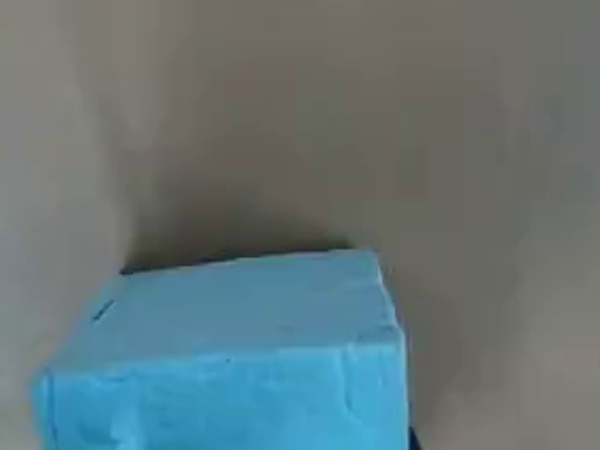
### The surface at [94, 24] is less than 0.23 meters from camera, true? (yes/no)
Yes

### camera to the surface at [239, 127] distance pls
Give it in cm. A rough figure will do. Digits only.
18

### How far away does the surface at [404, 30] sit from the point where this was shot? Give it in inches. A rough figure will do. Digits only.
7

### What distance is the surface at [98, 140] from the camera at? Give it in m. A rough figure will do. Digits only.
0.18

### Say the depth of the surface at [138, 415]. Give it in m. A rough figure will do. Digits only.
0.12

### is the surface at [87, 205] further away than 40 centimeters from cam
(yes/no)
No

